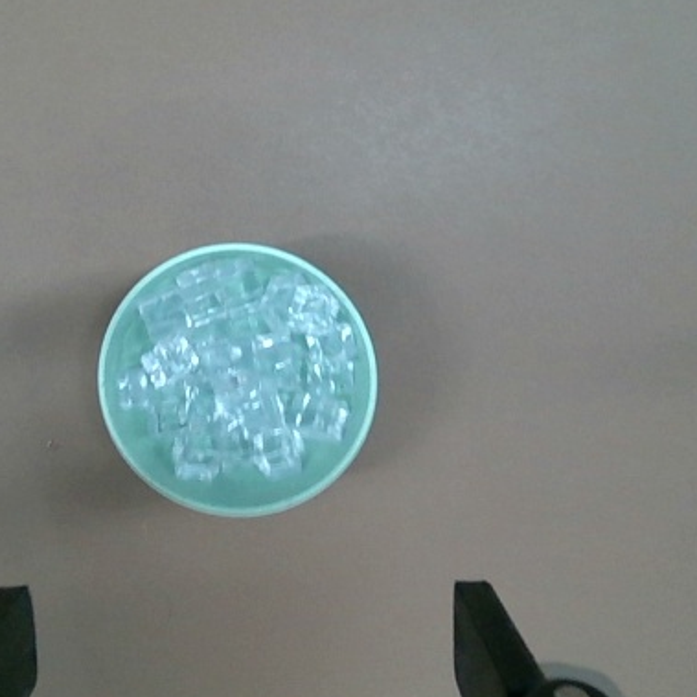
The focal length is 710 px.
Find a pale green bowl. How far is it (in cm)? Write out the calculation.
Location: (243, 491)
Endpoints: (98, 379), (376, 379)
Size in the image = 376 − 98 = 278 px
Actual size ≈ 13.5 cm
Depth = focal length × actual size ÷ size in the image = 710 × 13.5 ÷ 278 = 34.5 cm
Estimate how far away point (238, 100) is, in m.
0.372
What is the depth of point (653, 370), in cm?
39.6
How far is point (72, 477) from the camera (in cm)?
40.8
